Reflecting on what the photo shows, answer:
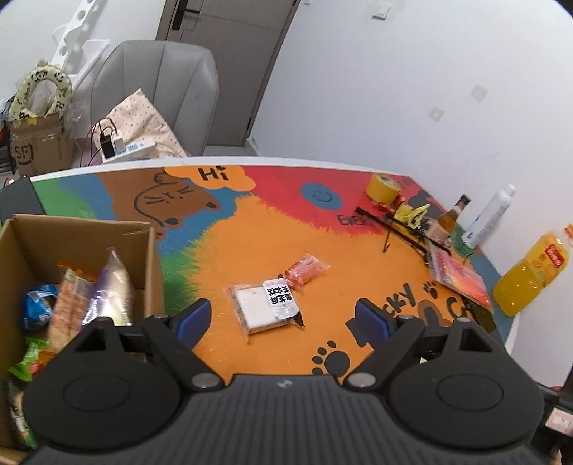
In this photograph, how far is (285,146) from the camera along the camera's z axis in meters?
1.647

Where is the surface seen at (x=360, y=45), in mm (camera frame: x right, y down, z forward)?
(374, -946, 1013)

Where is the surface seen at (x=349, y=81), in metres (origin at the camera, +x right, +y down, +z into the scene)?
(0.324, -0.779, 1.122)

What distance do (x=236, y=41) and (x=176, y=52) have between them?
95.2 centimetres

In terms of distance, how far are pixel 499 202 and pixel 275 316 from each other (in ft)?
2.286

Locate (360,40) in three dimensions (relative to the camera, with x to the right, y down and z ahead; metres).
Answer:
(0.379, -0.976, 1.001)

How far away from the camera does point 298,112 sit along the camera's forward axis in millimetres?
1489

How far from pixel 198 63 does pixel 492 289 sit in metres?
1.177

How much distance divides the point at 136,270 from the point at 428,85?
1.089 metres

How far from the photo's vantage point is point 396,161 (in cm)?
98.5

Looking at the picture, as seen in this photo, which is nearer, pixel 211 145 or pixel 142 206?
pixel 142 206

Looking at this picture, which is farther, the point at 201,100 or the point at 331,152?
the point at 331,152

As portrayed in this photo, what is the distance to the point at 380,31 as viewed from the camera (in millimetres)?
893

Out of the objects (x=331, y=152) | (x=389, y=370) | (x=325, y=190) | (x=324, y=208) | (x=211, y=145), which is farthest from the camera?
(x=211, y=145)

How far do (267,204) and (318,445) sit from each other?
0.425 m

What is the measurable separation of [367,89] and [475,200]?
689 millimetres

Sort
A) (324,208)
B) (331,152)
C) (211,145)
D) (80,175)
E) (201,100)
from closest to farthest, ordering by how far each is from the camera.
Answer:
(80,175) < (324,208) < (201,100) < (331,152) < (211,145)

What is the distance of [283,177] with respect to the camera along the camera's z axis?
53.8 centimetres

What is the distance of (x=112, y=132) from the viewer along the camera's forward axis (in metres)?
0.676

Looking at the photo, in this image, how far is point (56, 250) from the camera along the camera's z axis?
7.22 inches

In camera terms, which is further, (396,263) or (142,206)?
(396,263)

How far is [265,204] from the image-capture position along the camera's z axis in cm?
45.1

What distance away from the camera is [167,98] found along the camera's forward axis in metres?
0.808
